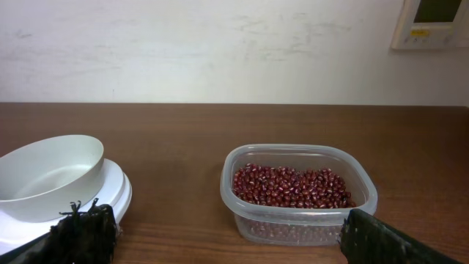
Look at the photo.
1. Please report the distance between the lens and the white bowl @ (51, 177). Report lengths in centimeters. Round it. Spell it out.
Thirty-one centimetres
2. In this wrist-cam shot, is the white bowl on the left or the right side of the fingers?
Left
